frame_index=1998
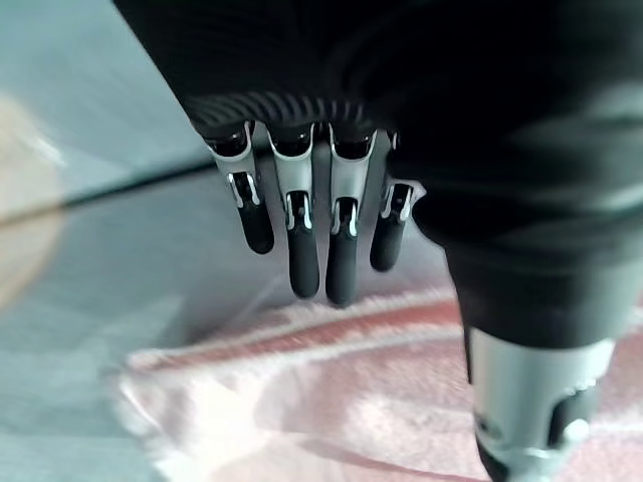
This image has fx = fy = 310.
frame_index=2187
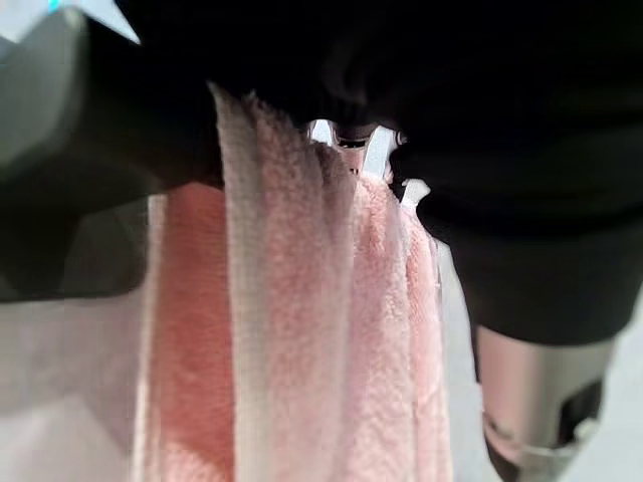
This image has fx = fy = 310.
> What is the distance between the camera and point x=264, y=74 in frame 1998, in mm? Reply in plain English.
The camera is separated from point x=264, y=74 in frame 1998 by 66 millimetres.
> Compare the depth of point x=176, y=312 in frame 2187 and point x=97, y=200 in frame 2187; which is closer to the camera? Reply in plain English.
Of the two, point x=176, y=312 in frame 2187 and point x=97, y=200 in frame 2187, the one nearest the camera is point x=97, y=200 in frame 2187.
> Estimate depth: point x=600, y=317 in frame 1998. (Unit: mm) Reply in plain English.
Point x=600, y=317 in frame 1998 lies at roughly 62 millimetres from the camera.
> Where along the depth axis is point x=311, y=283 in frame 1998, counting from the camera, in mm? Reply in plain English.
Point x=311, y=283 in frame 1998 appears at a camera distance of 165 millimetres.
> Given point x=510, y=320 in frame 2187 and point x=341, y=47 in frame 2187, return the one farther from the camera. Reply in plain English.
From the camera's viewpoint, the farther of point x=510, y=320 in frame 2187 and point x=341, y=47 in frame 2187 is point x=510, y=320 in frame 2187.
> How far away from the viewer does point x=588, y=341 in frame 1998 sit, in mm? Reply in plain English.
Point x=588, y=341 in frame 1998 appears at a camera distance of 64 millimetres.
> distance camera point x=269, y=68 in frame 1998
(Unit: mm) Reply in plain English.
Along the camera's viewing axis, point x=269, y=68 in frame 1998 is 64 millimetres out.
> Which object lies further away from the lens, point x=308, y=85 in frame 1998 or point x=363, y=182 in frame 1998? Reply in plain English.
Between point x=308, y=85 in frame 1998 and point x=363, y=182 in frame 1998, the object deeper in the scene is point x=363, y=182 in frame 1998.
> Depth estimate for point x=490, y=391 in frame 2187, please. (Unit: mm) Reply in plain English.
In camera coordinates, point x=490, y=391 in frame 2187 has a depth of 118 millimetres.
